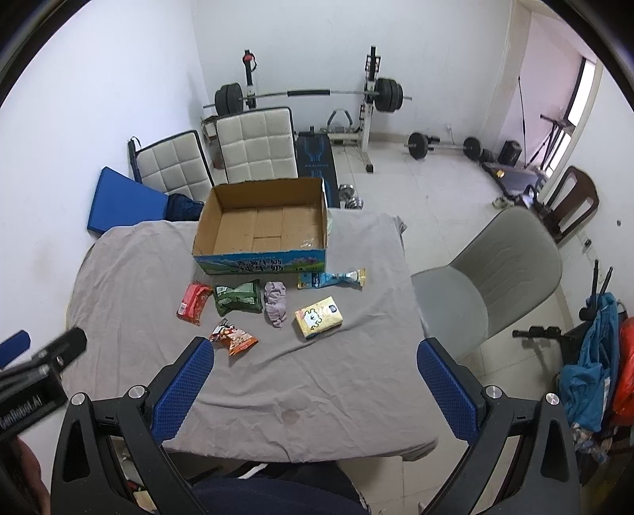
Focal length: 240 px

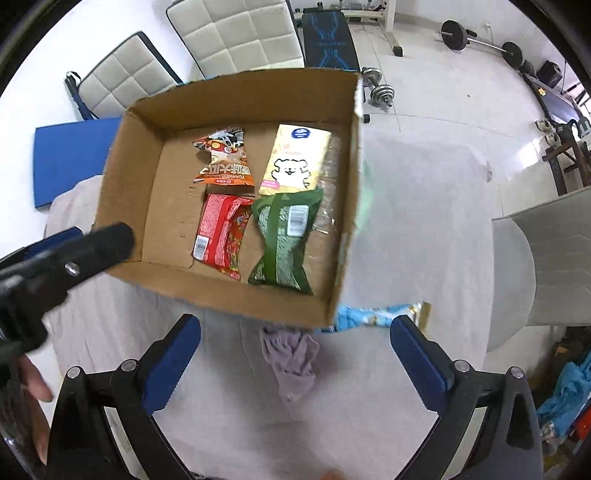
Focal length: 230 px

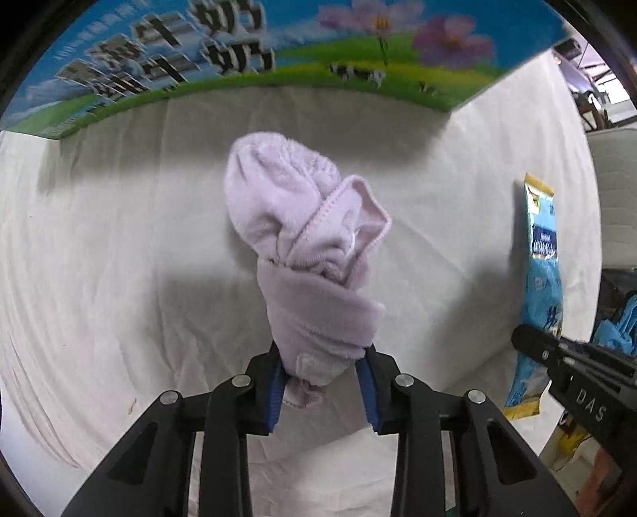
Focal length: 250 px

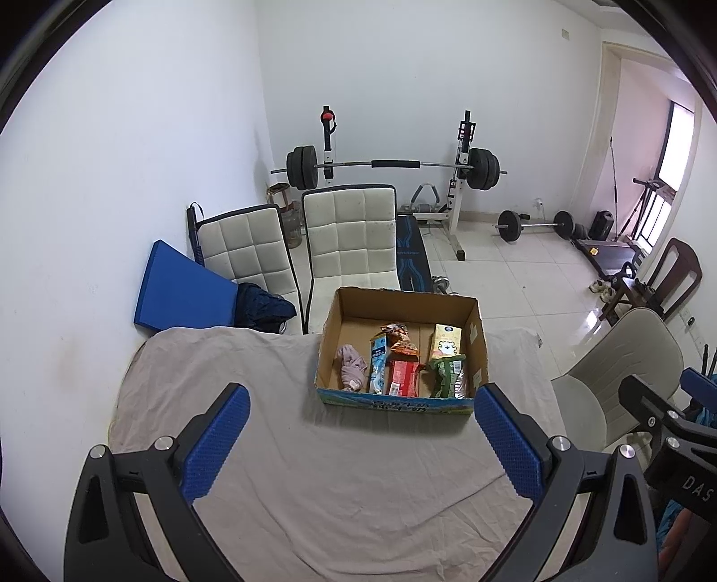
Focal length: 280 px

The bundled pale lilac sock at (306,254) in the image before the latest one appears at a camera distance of 0.090 m.
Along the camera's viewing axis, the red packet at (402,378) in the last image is 0.597 m out.
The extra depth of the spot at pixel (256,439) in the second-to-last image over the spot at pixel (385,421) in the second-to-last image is 0.090 m.
